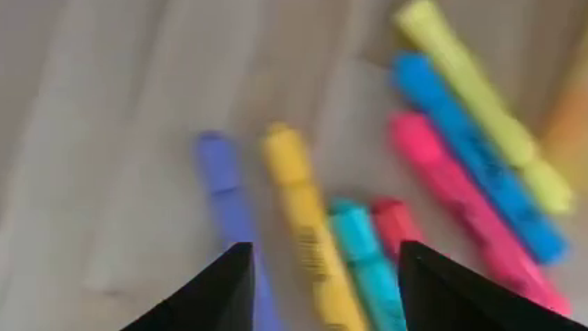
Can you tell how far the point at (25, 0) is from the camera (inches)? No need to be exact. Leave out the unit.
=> 9
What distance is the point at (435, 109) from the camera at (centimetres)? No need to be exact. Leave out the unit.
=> 22
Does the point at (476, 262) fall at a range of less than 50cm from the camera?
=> Yes
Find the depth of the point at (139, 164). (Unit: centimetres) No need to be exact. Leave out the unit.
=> 22
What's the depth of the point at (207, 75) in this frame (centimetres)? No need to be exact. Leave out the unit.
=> 23
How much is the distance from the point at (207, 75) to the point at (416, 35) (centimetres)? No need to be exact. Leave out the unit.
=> 10
